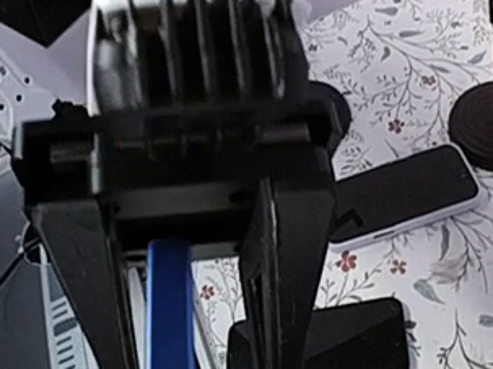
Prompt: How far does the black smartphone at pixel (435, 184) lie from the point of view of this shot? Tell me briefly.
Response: 45.7 cm.

